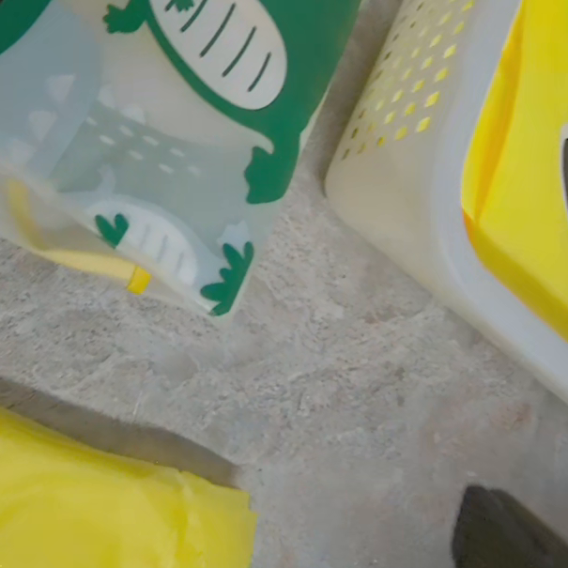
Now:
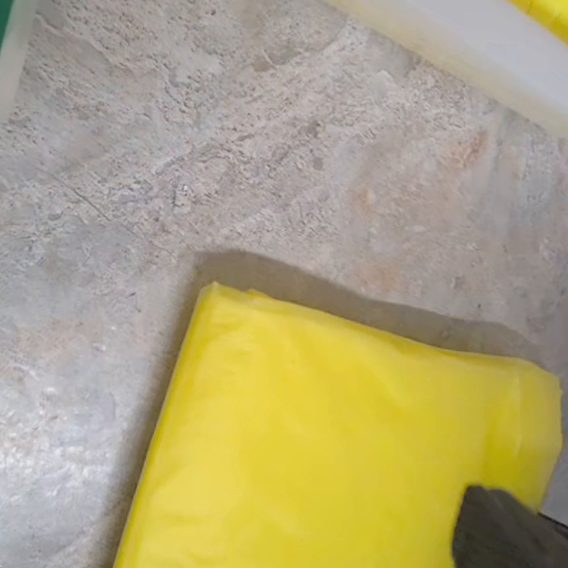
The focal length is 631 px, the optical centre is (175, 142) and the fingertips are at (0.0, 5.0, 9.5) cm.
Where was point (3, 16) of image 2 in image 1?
[245, 268]
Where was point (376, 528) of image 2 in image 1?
out of view
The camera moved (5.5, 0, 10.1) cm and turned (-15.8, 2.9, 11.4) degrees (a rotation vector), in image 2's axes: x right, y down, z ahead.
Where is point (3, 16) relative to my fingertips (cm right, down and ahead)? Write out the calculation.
Same point in image 1: (245, 268)
Lens distortion: small
Without the rotation = (245, 268) rotated by (15.8, -2.9, -11.4) degrees = (218, 80)
Disparity in x = 218 - 3 = 215 px
Pixels from centre = 218 - 175 = 43 px
Depth = (focal length · move right - pixels from centre · move ahead) / disparity = (631 · 5.5 - 43 · 10.1) / 215 = (3470.5 - 434.3) / 215 = 3036.2 / 215 = 14.1 cm
Right of the camera = (x - centre x) · depth / focal length = (3 - 175) · 14.1 / 631 = -3.8 cm
Down from the camera = (y - centre y) · depth / focal length = (16 - 142) · 14.1 / 631 = -2.8 cm
From the fingertips = (right, down, depth) - fingertips = (-3.8, -2.8, 14.1) - (0.0, 5.0, 9.5) = (-3.8, -7.8, 4.6) cm
Is that point where the fingertips would close? no
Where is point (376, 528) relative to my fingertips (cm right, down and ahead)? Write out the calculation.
Same point in image 1: out of view, so can't triangulate
Depth by eye ≈ 27.1 cm
Right of the camera ≈ 8.7 cm
Down from the camera ≈ 15.5 cm
From the fingertips = (right, down, depth) - fingertips = (8.7, 15.5, 27.1) - (0.0, 5.0, 9.5) = (8.7, 10.5, 17.6) cm
Is that point where the fingertips would close? no
